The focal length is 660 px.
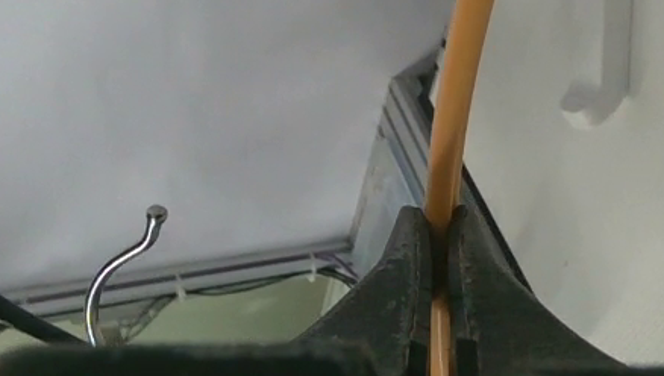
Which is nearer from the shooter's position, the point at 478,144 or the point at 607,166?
the point at 607,166

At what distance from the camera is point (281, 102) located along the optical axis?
26.77 inches

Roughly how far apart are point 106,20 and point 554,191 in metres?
0.39

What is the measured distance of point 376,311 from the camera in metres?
0.09

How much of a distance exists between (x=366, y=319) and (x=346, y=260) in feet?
2.64

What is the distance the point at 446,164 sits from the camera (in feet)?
0.42

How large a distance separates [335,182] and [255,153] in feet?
0.38

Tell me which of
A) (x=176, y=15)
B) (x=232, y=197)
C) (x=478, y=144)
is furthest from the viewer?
(x=232, y=197)

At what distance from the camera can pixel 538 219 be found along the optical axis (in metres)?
0.46

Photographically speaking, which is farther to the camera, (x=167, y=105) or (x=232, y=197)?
(x=232, y=197)

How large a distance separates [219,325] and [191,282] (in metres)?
0.08

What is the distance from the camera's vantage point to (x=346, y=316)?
0.09 m

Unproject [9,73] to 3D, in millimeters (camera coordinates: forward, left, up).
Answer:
(584, 260, 96)

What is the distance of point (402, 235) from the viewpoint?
12.1cm

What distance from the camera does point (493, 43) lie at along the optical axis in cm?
49.1

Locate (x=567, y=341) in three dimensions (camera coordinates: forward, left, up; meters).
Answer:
(0.076, -0.028, -0.019)

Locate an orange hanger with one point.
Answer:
(484, 6)

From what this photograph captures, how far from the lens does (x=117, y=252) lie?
794 mm
